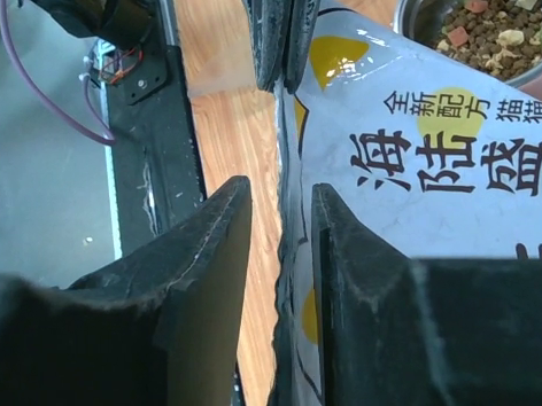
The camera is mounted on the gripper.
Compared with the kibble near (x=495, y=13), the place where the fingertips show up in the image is lower.
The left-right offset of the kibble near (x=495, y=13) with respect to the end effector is 6.2 in to the right.
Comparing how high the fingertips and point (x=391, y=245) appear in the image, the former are higher.
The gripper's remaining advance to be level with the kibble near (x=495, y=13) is 9.2 in.
